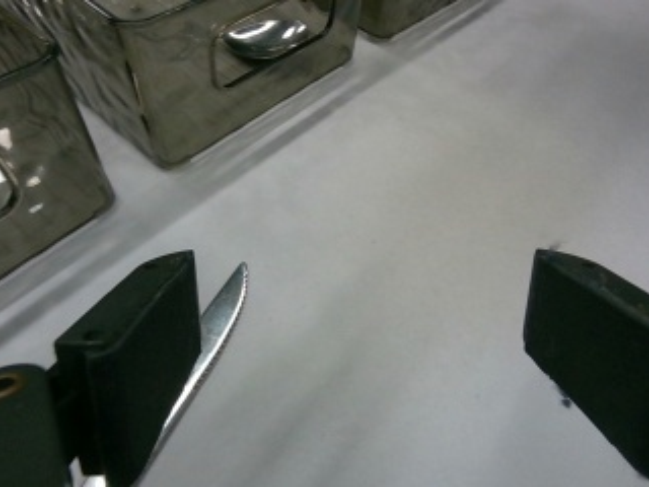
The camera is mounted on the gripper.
From the camera, how far is the serrated knife at (215, 329)?
=> Roughly 175 mm.
how far away is pixel (564, 104) from the camera in this shot
=> Somewhere near 283 mm.
Please verify whether the lens is less than 200 mm from pixel (161, 305).
=> yes
how far away is the serrated knife at (215, 329) from pixel (299, 195)
=> Around 79 mm, point to point.
please estimate depth for pixel (299, 195)
=> Somewhere near 219 mm.
which one closer to camera, pixel (189, 264) or pixel (329, 132)?
=> Pixel (189, 264) is nearer.
Ranking pixel (493, 279) and pixel (613, 171) by distance from the camera, which comes out farther?
=> My answer is pixel (613, 171).
